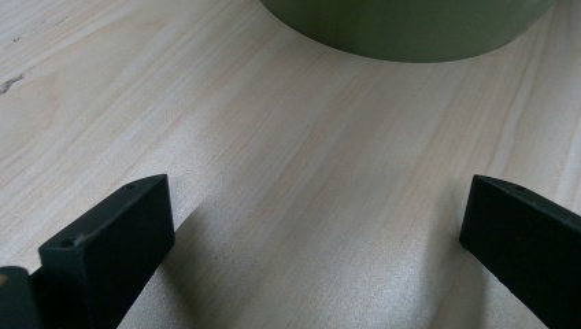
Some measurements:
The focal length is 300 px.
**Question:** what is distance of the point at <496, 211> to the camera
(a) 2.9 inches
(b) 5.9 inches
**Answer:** (a)

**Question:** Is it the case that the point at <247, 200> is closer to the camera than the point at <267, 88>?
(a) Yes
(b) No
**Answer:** (a)

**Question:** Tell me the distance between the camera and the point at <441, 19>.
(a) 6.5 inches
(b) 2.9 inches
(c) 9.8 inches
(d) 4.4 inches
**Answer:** (d)

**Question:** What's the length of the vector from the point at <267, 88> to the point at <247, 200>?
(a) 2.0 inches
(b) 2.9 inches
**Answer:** (a)

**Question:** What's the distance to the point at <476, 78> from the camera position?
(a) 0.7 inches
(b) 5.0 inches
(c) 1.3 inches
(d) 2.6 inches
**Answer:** (b)

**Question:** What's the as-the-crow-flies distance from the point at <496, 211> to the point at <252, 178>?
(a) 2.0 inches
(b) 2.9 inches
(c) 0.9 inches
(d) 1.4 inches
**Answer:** (b)

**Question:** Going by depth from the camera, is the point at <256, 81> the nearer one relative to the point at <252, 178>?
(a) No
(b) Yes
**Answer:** (a)

